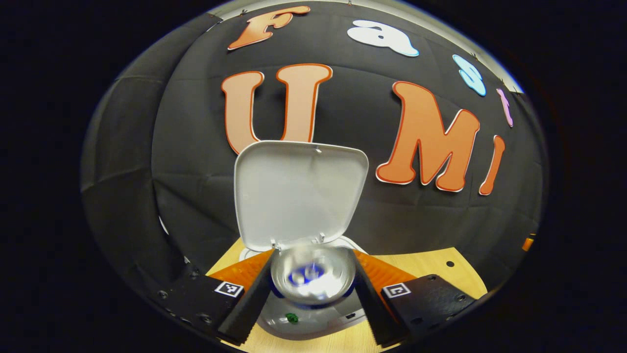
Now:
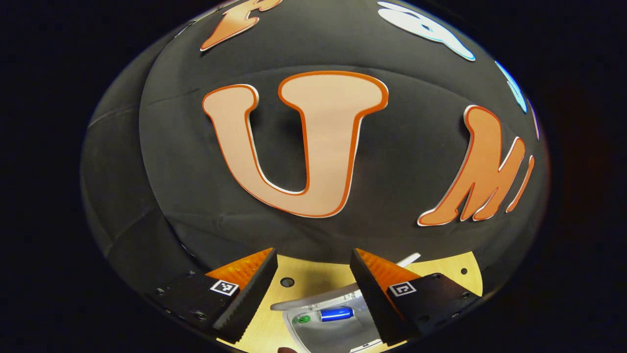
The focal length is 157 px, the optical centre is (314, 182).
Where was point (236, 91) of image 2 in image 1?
[249, 75]
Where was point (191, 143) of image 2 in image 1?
[203, 110]
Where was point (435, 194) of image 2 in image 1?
[386, 151]
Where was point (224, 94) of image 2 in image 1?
[240, 77]
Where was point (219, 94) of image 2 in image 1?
[236, 77]
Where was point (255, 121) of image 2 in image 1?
[257, 93]
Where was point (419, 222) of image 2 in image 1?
[378, 176]
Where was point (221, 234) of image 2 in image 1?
[201, 200]
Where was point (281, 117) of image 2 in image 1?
[275, 91]
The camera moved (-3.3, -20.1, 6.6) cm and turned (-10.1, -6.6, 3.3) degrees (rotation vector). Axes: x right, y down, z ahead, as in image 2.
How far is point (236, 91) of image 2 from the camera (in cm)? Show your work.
Match in image 1: (249, 75)
Lens distortion: too large to triangulate
Depth by eye ≈ 22.0 cm
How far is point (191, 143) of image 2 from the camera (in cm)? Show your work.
Match in image 1: (203, 110)
Lens distortion: too large to triangulate
Depth by eye ≈ 29.4 cm
